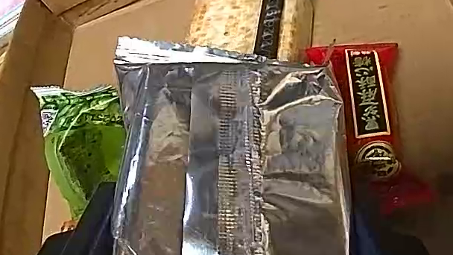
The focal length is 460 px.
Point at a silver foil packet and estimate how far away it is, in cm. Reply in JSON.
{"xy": [237, 207], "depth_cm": 10.3}
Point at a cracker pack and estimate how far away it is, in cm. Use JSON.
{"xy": [252, 21], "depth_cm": 17.7}
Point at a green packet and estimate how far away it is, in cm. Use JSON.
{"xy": [81, 140], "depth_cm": 15.9}
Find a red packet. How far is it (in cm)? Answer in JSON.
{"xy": [373, 117], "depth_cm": 13.6}
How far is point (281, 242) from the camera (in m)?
0.10
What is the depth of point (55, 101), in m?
0.17
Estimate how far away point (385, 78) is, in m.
0.15
